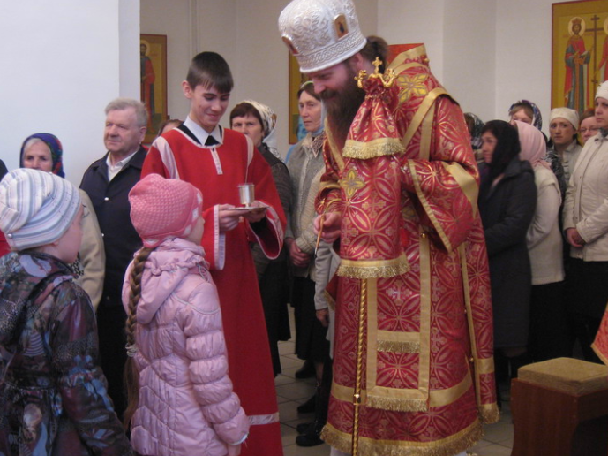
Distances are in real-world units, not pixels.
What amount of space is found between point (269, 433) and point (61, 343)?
1.74 meters

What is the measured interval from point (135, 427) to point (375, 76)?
1339 mm

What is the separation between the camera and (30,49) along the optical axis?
14.6 feet

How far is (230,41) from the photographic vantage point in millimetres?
11534

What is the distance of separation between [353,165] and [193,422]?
0.94 meters

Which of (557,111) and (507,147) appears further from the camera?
(557,111)

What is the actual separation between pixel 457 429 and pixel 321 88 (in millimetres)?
1260

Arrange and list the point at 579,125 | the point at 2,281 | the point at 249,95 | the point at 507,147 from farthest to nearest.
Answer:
the point at 249,95 → the point at 579,125 → the point at 507,147 → the point at 2,281

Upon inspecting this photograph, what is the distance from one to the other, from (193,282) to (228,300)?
100cm

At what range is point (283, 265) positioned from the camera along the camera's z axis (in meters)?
5.52

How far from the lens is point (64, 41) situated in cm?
454

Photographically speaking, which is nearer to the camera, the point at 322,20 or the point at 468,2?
the point at 322,20

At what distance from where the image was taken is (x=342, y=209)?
119 inches

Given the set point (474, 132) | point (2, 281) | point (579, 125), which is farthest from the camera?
point (579, 125)

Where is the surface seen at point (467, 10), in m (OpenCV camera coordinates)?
(1.42, -1.89, 8.03)

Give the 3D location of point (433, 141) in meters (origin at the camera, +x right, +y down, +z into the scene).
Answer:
(0.44, -0.29, 3.11)

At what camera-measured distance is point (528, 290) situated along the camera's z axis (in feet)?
16.9

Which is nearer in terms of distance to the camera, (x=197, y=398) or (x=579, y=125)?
(x=197, y=398)

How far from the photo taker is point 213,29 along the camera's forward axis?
37.3 feet

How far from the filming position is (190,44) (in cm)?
1118

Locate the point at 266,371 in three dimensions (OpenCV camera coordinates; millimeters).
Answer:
(-161, 610, 3926)

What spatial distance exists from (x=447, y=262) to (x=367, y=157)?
54cm

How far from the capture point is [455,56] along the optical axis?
796 cm
